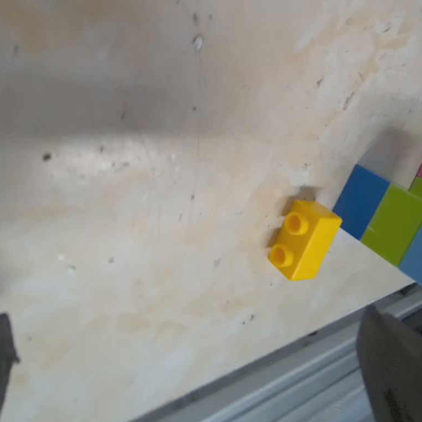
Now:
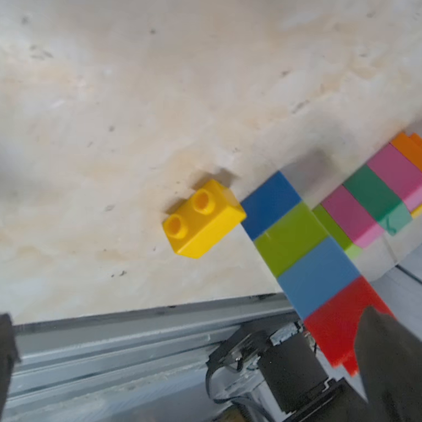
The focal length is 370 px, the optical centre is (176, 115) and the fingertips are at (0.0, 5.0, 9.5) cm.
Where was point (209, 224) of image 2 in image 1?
[310, 242]
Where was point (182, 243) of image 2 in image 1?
[293, 268]
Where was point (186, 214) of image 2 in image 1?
[285, 241]
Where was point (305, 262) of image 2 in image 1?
[419, 242]
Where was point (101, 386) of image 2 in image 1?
out of view
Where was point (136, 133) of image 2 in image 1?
[214, 191]
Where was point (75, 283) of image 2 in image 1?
[213, 341]
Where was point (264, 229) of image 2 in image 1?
[366, 225]
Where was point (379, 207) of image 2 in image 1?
out of view
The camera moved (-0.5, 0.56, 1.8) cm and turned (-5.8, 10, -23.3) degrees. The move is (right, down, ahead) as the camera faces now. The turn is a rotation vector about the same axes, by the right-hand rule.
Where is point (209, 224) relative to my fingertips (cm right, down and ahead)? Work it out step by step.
Same point in image 1: (310, 242)
Lens distortion: small, but non-square pixels can throw off triangulation
Estimated depth ~ 15.5 cm
Right of the camera ~ 1.4 cm
Down from the camera ~ 4.3 cm
Offset = (right, down, depth) - fingertips = (1.4, 4.3, 15.5) - (0.0, 5.0, 9.5) = (1.4, -0.7, 6.0) cm
Would closing now pinch that exact spot? no
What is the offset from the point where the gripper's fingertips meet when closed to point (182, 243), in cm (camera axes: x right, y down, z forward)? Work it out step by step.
Same point in image 1: (293, 268)
Lens distortion: small, but non-square pixels can throw off triangulation
Estimated depth ~ 15.8 cm
Right of the camera ~ 0.3 cm
Down from the camera ~ 5.1 cm
Offset = (right, down, depth) - fingertips = (0.3, 5.1, 15.8) - (0.0, 5.0, 9.5) = (0.3, 0.1, 6.3) cm
Would closing now pinch that exact spot? no
